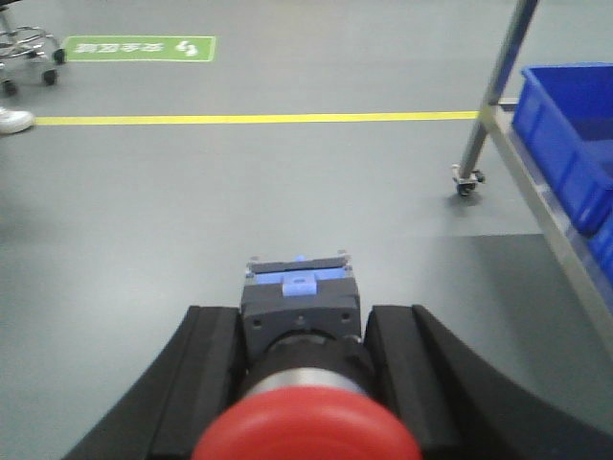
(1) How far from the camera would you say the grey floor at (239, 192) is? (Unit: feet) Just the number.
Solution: 5.6
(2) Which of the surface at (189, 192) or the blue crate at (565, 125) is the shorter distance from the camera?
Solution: blue crate at (565, 125)
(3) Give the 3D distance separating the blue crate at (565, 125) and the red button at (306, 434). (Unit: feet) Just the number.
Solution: 3.9
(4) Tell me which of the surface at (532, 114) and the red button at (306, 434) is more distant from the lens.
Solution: surface at (532, 114)
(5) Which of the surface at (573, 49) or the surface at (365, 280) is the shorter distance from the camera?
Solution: surface at (365, 280)
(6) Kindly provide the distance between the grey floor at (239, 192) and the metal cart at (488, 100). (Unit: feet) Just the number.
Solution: 2.9
